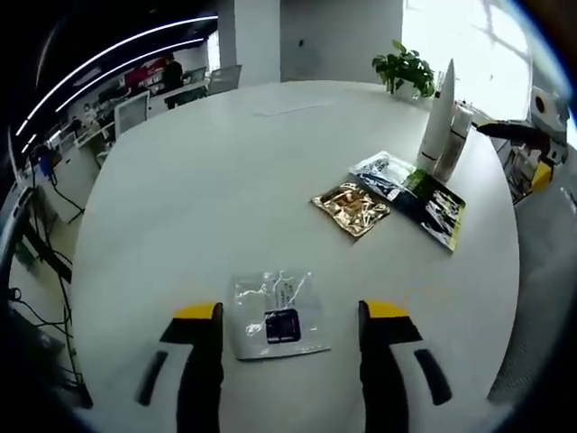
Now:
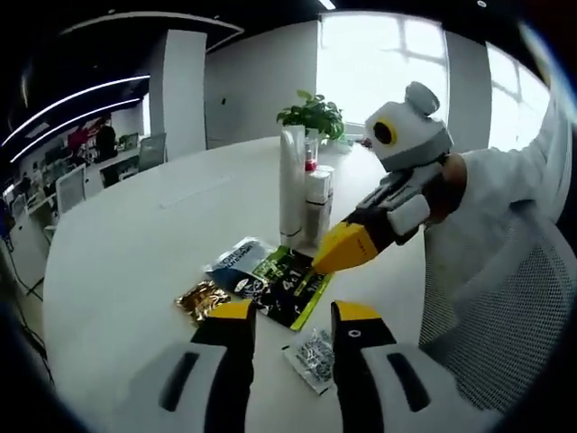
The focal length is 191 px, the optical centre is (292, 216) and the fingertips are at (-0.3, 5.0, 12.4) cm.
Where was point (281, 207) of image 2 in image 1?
[430, 131]
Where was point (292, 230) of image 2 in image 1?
[436, 155]
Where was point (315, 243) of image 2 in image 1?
[446, 172]
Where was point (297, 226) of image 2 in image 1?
[441, 153]
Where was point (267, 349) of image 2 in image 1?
[429, 265]
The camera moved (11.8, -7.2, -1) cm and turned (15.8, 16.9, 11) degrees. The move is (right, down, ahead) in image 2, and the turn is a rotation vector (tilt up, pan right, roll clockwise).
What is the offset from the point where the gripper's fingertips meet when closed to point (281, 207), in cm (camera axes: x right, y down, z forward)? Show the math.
Same point in image 1: (430, 131)
Lens distortion: too large to triangulate
Depth: about 26.4 cm
Right of the camera: about -1.5 cm
Down from the camera: about -1.4 cm
Offset = (right, down, depth) - fingertips = (-1.5, -1.4, 26.4) - (-0.3, 5.0, 12.4) = (-1.2, -6.4, 14.0) cm
Between the fingers? no
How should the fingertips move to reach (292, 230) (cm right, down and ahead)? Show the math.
Same point in image 1: (436, 155)
Lens distortion: too large to triangulate
Depth: about 27.9 cm
Right of the camera = (x - centre x) * depth / focal length = (292 - 292) * 27.9 / 191 = 0.0 cm
Down from the camera = (y - centre y) * depth / focal length = (230 - 216) * 27.9 / 191 = 2.0 cm
Offset = (right, down, depth) - fingertips = (0.0, 2.0, 27.9) - (-0.3, 5.0, 12.4) = (0.3, -3.0, 15.5) cm
Between the fingers? no
